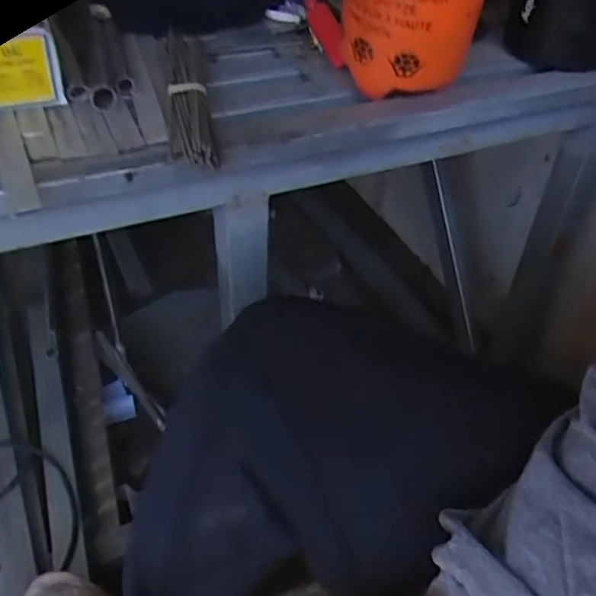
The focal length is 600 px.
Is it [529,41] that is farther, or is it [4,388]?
[4,388]

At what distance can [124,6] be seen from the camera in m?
0.689

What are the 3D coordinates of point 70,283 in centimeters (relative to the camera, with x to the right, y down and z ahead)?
(-65.1, -4.0, 171.9)

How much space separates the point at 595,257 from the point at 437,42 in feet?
2.045

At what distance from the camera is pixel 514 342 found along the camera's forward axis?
1203 mm

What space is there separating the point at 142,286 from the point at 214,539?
0.934 meters

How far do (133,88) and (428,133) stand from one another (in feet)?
1.040

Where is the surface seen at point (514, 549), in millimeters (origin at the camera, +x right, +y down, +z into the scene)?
(116, 134, 322)

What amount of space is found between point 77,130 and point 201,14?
8.96 inches

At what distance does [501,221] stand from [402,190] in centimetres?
28.0

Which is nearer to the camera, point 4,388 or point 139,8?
point 139,8

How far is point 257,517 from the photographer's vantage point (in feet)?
1.531

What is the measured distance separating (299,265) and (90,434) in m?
0.774

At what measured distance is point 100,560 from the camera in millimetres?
970

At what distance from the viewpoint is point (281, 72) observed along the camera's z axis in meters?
0.688

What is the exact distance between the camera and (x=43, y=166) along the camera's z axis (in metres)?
0.507

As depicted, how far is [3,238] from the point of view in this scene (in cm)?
51.4

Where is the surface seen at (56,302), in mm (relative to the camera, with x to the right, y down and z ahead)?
(-696, 12, 1729)

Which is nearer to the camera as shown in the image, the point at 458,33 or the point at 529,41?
the point at 458,33

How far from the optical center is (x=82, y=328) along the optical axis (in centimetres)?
181.9

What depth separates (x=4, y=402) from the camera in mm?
1147

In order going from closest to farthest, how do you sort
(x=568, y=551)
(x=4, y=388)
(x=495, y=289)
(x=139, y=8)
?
(x=568, y=551) → (x=139, y=8) → (x=4, y=388) → (x=495, y=289)

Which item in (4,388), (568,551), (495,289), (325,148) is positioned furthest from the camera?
(495,289)
